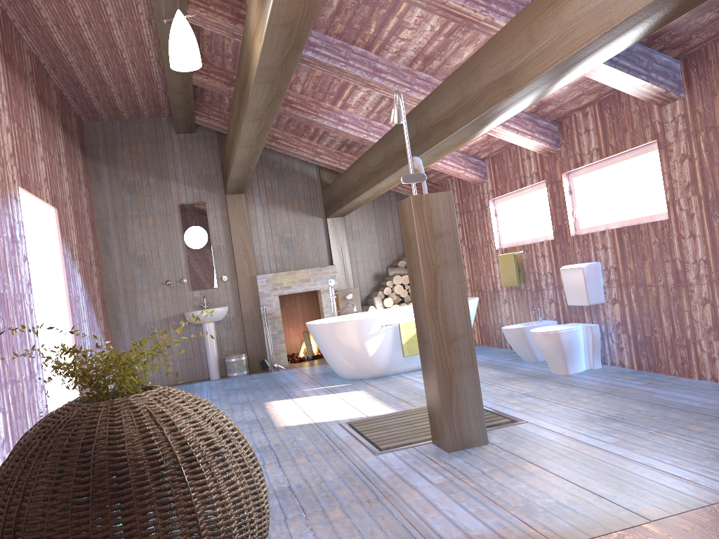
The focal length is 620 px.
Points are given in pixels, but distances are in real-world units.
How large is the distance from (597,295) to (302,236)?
15.2ft

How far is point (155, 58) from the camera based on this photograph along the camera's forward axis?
21.3 ft

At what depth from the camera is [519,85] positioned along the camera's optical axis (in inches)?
139

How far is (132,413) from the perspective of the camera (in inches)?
80.6

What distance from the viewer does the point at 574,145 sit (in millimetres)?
5476

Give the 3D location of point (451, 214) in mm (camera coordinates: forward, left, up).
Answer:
(3601, -530, 319)

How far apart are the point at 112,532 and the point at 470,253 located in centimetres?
657

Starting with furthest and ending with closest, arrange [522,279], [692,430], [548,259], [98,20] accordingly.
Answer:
[522,279], [548,259], [98,20], [692,430]

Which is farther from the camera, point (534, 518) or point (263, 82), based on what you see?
point (263, 82)

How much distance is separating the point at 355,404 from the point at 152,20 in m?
3.88

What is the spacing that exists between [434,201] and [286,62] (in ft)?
4.31

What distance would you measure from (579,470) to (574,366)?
8.06 ft

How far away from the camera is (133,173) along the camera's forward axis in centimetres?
839

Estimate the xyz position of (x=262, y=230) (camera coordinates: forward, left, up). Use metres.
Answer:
(8.78, 1.36, 0.55)

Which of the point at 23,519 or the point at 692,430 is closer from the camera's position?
the point at 23,519

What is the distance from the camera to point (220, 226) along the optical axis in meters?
8.63

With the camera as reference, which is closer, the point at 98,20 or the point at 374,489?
the point at 374,489

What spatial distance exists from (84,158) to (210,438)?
6.96 m

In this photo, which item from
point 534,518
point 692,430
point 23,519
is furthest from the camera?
point 692,430

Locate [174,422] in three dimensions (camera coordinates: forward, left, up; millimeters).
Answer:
(2050, 609, -503)

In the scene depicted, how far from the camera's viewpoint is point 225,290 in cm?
861

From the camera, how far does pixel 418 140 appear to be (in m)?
5.11

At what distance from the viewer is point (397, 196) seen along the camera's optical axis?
9.30 metres
